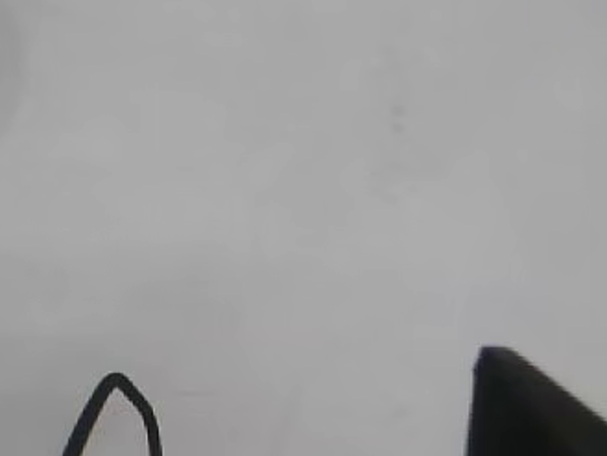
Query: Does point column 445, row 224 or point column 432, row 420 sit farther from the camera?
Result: point column 445, row 224
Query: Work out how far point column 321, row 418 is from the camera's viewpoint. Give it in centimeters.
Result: 36
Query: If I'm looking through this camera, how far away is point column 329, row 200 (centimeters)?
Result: 43
